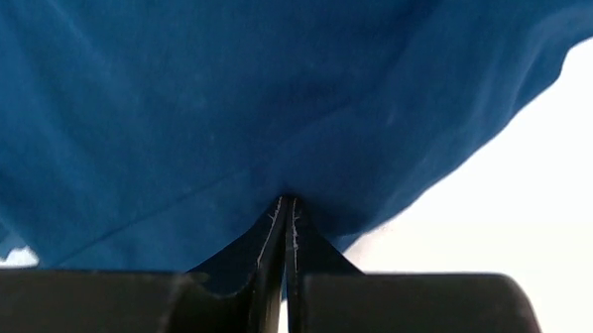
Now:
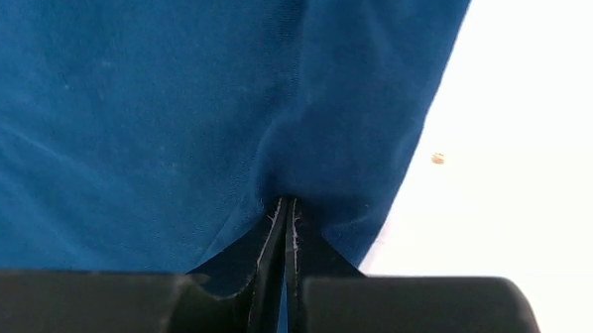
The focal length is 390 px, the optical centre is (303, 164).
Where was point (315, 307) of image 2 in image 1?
on the gripper
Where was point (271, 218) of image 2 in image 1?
on the gripper
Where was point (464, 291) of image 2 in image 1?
on the gripper
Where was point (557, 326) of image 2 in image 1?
[540, 134]
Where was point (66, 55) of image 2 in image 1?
out of view
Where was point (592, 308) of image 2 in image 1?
[577, 106]
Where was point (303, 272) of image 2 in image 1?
on the gripper
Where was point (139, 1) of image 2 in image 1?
out of view
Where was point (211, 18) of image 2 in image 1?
out of view
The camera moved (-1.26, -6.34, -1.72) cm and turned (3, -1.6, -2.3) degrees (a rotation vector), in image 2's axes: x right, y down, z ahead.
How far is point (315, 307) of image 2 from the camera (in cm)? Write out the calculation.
In image 1: it moves with the camera, so can't triangulate
Depth by eye ≈ 3.3 cm
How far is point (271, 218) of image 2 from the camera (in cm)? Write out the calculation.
In image 1: it moves with the camera, so can't triangulate
Depth by eye ≈ 12.0 cm
